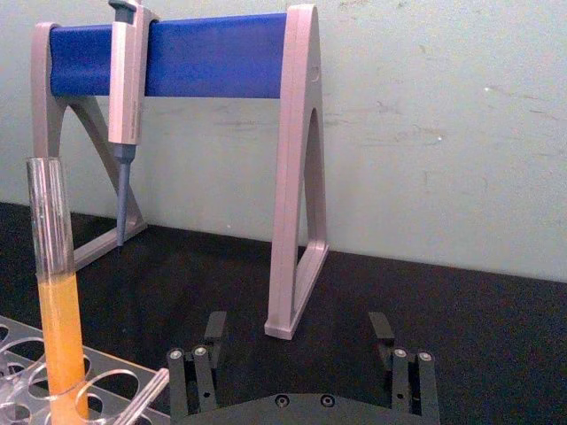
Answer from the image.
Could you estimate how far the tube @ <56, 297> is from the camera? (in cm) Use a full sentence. The z-distance from the camera to the tube @ <56, 297> is 19.2 centimetres.
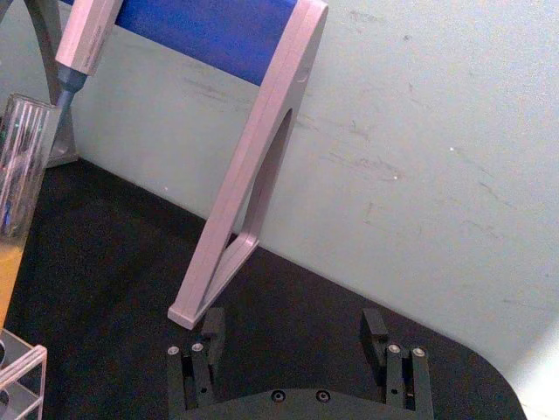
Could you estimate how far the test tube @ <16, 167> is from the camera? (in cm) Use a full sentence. The z-distance from the camera to the test tube @ <16, 167> is 13.9 centimetres.
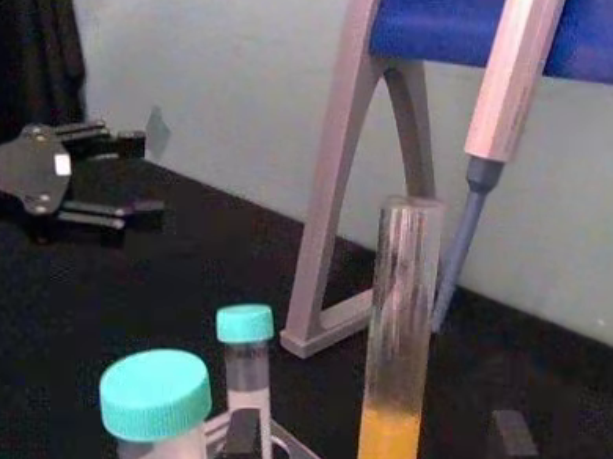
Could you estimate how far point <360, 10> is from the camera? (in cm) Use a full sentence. The z-distance from the camera to point <360, 10> is 38.6 centimetres.
